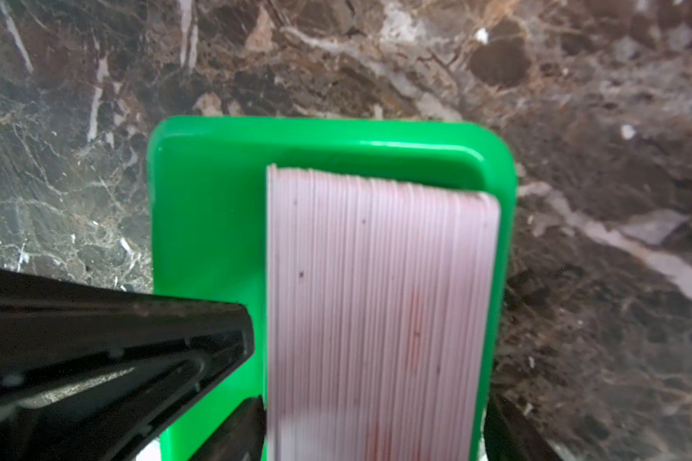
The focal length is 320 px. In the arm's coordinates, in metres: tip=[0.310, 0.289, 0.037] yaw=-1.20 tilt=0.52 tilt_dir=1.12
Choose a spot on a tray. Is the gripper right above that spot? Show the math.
Tray: pixel (205, 236)
Spot straight below the gripper: (369, 415)
Gap right in the image ≈ -0.049 m
Gap up in the image ≈ 0.050 m
Image right, in the arm's axes = (cos(yaw), sin(yaw)) = (cos(-1.20), sin(-1.20)) = (0.362, -0.932)
Image up, in the arm's axes = (-sin(yaw), cos(yaw)) = (0.932, 0.362)
Move = gap right × image right + gap up × image up = -0.049 × (0.362, -0.932) + 0.050 × (0.932, 0.362) = (0.029, 0.064) m
New position = tip + move = (0.310, 0.289) + (0.029, 0.064) = (0.339, 0.353) m
Distance to move = √(0.029² + 0.064²) = 0.070 m
Lined up (within 0.02 m)? 0.070 ≥ 0.02, so no
